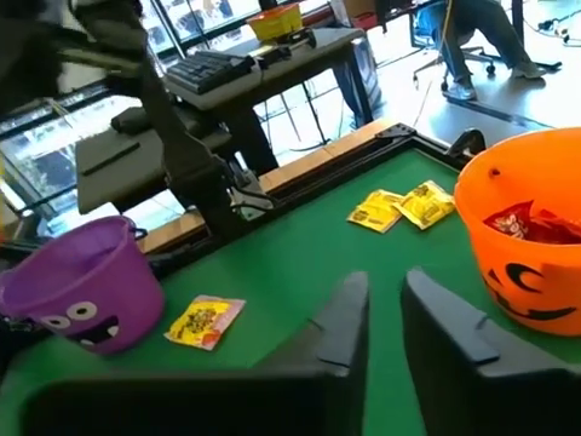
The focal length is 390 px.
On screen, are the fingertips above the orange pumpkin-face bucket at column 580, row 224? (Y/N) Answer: N.
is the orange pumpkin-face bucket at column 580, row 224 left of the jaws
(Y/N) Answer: N
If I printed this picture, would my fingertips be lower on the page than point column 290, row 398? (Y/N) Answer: N.
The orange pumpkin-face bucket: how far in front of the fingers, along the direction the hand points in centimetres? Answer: 26.5 centimetres or so.
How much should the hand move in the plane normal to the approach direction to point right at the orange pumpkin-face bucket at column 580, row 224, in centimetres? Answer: Move the gripper 21.7 centimetres to the right and 8.6 centimetres down.
